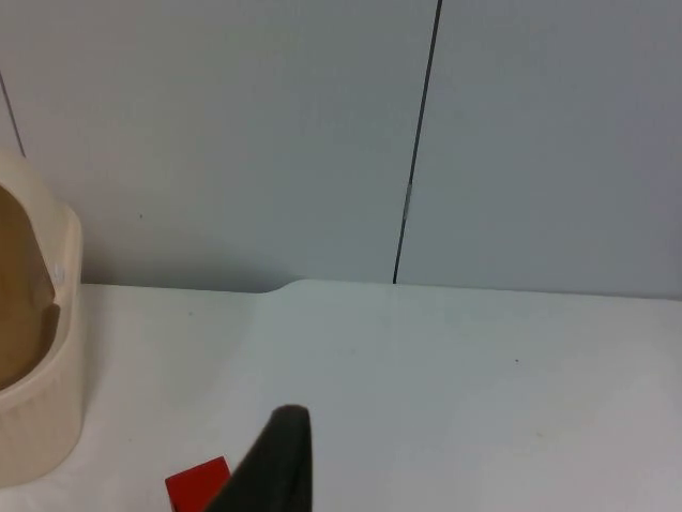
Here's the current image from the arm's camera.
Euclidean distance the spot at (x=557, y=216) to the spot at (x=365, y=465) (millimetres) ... 338
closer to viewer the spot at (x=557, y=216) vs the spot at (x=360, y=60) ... spot at (x=360, y=60)
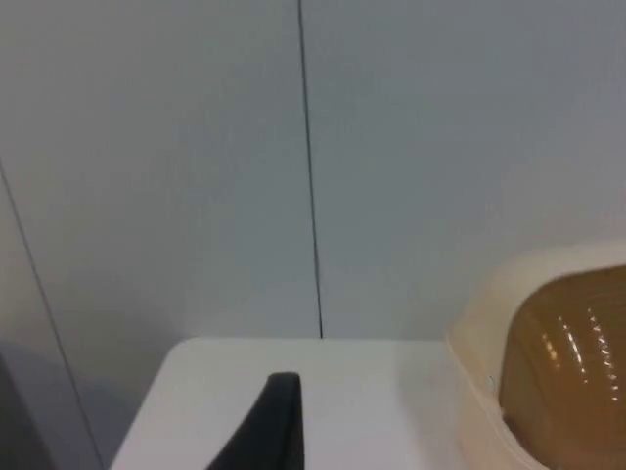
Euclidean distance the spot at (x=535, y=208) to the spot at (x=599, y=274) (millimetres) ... 235
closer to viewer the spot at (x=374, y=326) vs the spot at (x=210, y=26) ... spot at (x=210, y=26)
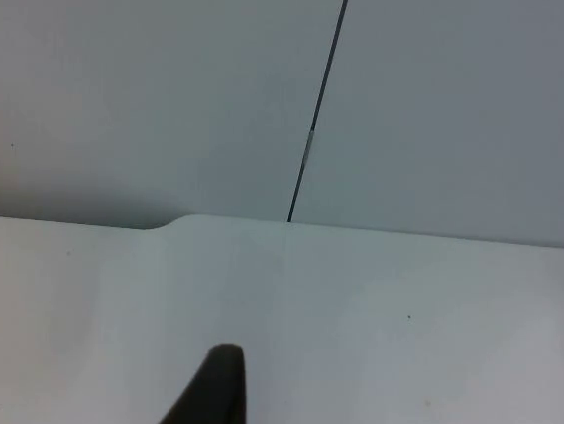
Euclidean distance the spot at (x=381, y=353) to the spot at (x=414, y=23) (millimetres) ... 319
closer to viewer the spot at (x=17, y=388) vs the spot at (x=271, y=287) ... spot at (x=17, y=388)
